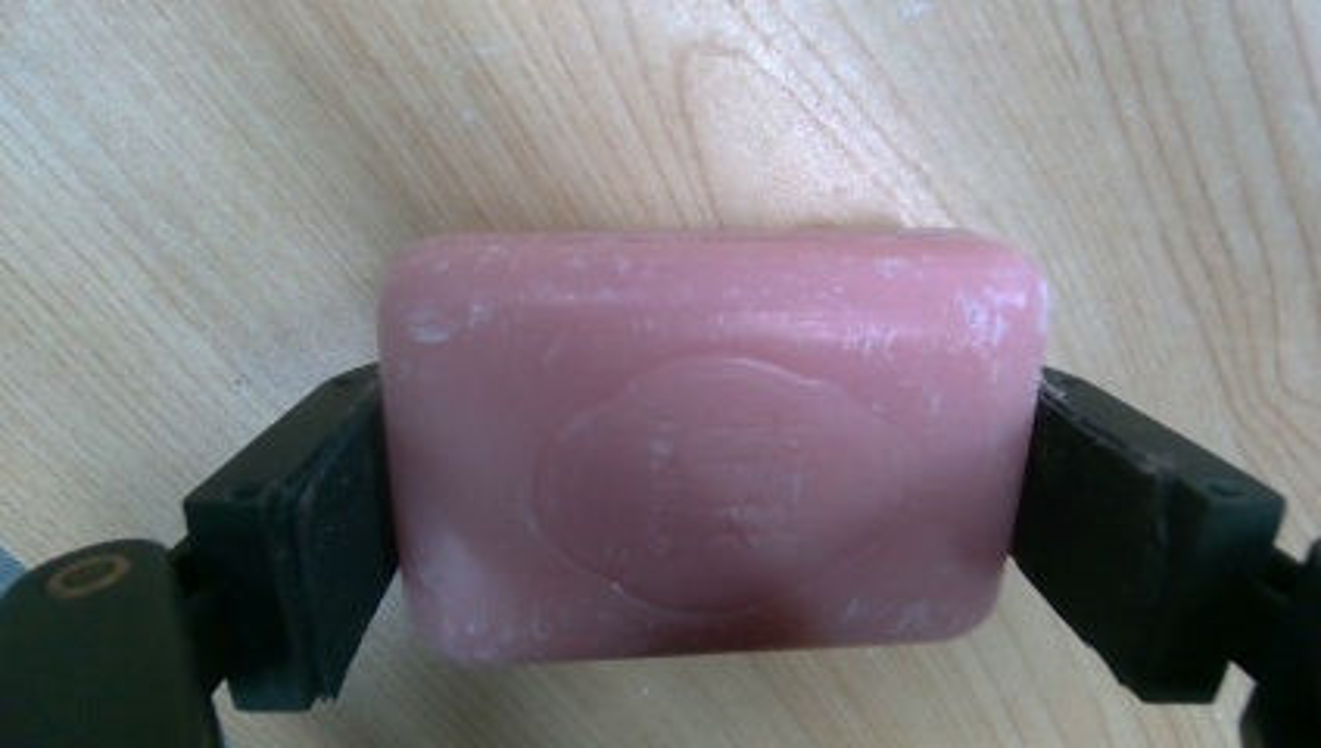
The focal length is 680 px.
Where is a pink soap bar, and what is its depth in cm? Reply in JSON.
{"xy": [708, 416], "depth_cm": 6.8}
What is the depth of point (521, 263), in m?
0.066
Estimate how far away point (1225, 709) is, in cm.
12.9
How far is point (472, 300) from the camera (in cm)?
6.5
